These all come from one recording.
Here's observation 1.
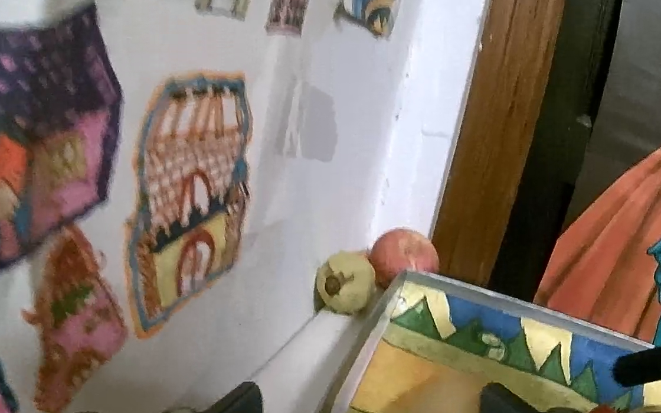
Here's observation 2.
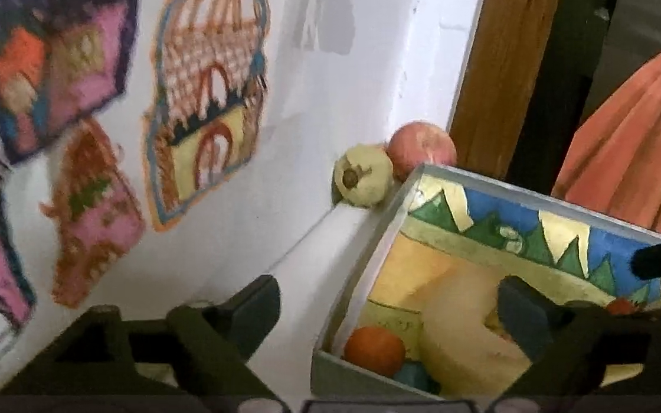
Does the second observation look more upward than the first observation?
no
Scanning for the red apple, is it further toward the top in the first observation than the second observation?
no
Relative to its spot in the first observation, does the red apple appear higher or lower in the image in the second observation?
higher
